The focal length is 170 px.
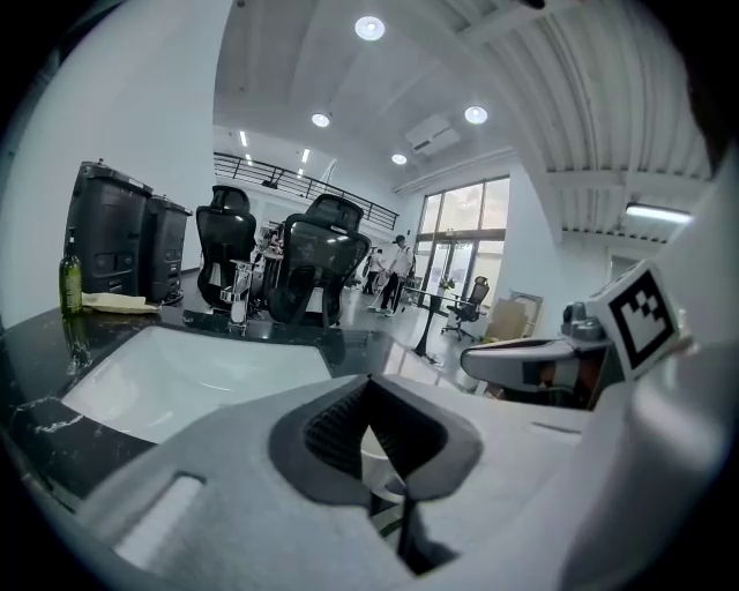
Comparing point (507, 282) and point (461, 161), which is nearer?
point (507, 282)

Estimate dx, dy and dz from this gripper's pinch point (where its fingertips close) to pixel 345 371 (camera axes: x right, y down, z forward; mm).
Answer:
(-57, 112, 236)

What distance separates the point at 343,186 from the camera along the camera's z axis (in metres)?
5.635

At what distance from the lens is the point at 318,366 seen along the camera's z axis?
34.9cm

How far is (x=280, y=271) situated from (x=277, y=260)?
169mm

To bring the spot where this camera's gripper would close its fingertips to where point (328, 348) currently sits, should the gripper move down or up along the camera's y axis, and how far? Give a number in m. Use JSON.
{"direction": "down", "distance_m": 0.090}

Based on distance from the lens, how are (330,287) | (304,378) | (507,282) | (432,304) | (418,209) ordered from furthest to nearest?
(418,209), (507,282), (432,304), (330,287), (304,378)

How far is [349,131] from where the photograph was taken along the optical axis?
435.4cm

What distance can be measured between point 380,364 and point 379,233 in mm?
6431

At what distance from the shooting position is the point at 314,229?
0.838 m

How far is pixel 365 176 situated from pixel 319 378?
6.902 metres

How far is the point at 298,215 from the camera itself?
785 mm

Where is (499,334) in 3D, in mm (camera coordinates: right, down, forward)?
(2808, 905, 3201)

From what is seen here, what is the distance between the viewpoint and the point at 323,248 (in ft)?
3.017

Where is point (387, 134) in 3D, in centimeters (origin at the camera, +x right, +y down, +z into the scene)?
(56.3, -491.4, 429.7)

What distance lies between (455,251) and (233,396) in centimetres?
583.3

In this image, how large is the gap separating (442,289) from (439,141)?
193.01 inches

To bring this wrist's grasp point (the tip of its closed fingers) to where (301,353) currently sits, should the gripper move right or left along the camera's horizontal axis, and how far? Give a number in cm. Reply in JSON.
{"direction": "left", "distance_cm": 16.6}

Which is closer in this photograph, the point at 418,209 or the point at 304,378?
the point at 304,378

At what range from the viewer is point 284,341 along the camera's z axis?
1.340 feet

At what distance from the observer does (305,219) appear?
801mm

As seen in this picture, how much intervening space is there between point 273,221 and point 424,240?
5175 mm

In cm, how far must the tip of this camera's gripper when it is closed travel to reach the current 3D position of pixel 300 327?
46.3

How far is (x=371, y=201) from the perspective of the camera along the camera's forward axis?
6.143 meters

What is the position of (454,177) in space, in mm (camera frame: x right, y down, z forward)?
(2818, -3827, 4822)

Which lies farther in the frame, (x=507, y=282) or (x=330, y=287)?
(x=507, y=282)

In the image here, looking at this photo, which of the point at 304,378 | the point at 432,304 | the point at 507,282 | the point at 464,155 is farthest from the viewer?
the point at 464,155
